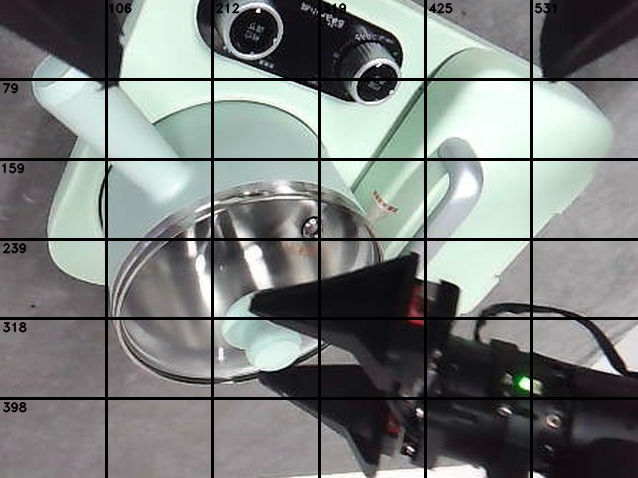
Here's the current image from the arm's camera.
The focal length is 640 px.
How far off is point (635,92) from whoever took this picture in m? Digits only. 0.583
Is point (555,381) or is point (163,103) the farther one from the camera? point (163,103)
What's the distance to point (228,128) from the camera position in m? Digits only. 0.363
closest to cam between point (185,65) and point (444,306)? point (444,306)
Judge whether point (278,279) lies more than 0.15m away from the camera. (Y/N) Y
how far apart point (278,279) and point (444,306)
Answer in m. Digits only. 0.105
